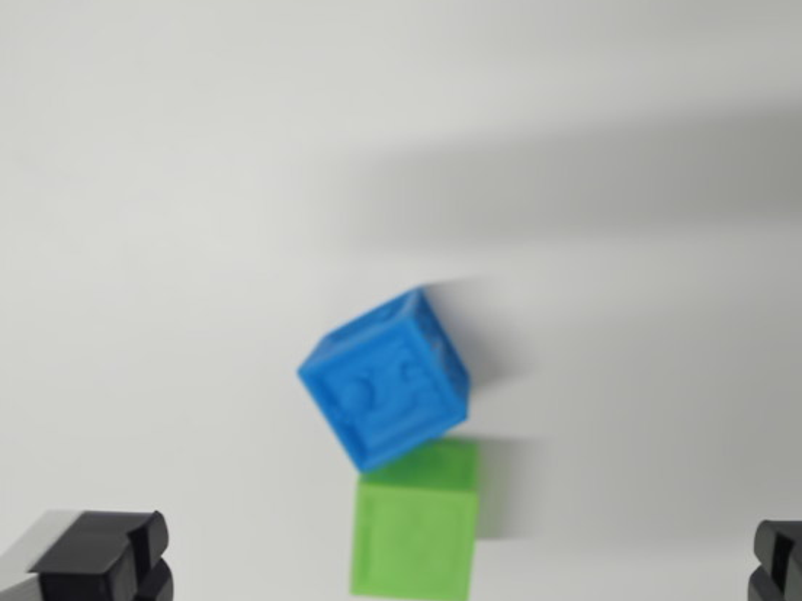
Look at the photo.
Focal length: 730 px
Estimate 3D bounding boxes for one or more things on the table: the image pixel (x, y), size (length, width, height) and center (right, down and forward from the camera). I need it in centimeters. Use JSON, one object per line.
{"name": "blue cube", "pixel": [388, 381], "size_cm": [5.7, 5.6, 5.1], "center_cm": [-0.3, 3.2, 33.0]}

